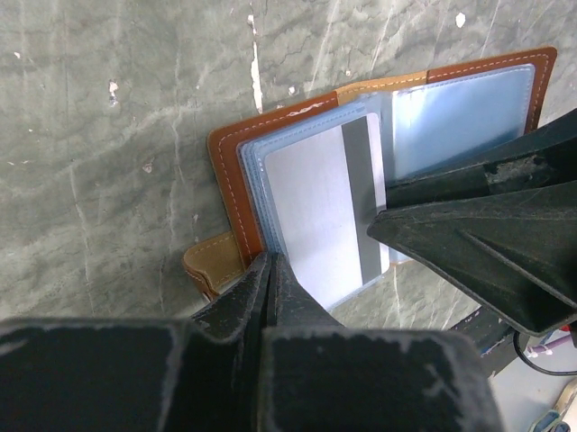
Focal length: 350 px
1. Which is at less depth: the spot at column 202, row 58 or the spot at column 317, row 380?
the spot at column 317, row 380
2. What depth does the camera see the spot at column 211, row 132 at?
about 4.8 inches
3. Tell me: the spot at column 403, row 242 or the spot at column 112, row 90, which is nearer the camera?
the spot at column 112, row 90
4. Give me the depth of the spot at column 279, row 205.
about 5.5 inches
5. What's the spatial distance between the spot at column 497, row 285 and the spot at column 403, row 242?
about 1.7 inches
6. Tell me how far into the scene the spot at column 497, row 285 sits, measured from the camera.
about 5.8 inches
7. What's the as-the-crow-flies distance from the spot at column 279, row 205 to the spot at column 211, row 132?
about 1.5 inches
